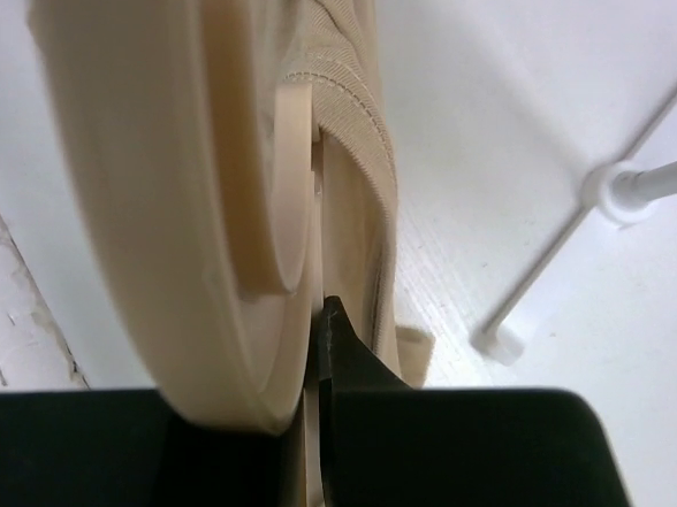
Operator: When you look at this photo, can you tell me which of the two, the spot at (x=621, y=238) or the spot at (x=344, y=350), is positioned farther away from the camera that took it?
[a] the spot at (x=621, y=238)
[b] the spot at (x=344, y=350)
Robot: a
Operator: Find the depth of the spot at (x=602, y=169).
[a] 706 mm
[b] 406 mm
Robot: b
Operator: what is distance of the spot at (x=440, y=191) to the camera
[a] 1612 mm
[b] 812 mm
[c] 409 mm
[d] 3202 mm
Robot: c
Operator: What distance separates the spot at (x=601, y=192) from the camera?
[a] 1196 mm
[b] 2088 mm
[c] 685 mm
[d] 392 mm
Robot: d
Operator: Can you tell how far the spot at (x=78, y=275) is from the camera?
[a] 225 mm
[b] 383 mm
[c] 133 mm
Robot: b
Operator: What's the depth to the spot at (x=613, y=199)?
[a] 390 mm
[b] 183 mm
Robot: a
